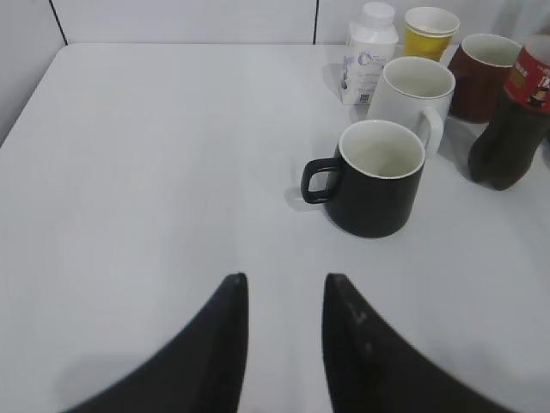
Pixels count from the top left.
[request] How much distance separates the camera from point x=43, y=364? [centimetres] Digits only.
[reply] 34
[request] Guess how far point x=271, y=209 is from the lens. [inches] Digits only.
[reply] 18
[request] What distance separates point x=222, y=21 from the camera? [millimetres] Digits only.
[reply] 648
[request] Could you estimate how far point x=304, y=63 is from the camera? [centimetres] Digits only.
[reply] 64
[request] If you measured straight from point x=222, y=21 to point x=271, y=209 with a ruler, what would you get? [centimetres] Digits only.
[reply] 35
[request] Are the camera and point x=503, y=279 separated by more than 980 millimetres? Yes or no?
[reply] No.
